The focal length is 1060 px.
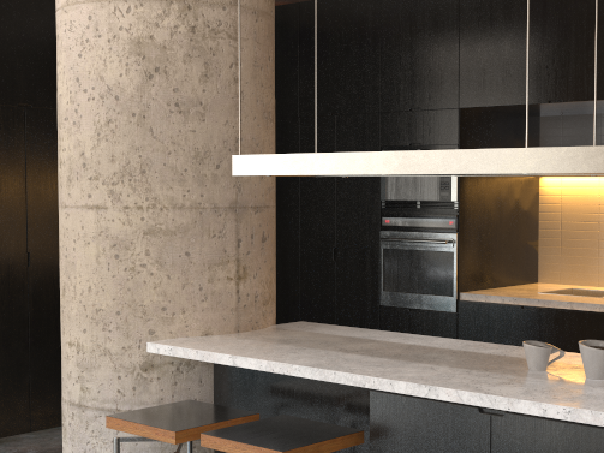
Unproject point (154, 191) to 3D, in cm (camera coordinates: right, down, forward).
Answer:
(-67, -16, 497)

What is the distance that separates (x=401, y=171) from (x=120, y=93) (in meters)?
1.55

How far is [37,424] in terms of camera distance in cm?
732

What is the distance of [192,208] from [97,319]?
689 millimetres

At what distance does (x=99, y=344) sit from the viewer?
5.07m

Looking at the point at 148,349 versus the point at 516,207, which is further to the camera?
the point at 516,207

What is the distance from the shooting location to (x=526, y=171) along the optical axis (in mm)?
3691

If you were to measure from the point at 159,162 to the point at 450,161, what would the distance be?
160 centimetres

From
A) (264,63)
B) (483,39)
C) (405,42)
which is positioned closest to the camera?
(264,63)

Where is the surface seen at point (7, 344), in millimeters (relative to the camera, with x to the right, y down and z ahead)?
(-1925, 776, 7146)

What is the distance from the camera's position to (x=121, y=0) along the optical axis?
4.95 meters

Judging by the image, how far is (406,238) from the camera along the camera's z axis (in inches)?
287

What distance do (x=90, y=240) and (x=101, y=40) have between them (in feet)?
3.05

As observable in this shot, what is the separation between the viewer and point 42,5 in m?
7.28

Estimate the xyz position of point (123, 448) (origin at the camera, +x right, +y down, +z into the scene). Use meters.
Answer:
(-0.83, 1.04, 5.04)

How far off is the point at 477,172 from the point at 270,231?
68.4 inches

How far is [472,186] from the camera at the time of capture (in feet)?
23.3

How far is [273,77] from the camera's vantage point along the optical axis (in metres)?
5.41

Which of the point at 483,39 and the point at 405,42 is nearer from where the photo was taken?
the point at 483,39

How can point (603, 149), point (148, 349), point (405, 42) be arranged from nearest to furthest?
point (603, 149), point (148, 349), point (405, 42)

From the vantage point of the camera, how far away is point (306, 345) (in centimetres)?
472

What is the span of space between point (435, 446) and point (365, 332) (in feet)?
4.74

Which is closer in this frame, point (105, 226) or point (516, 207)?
point (105, 226)
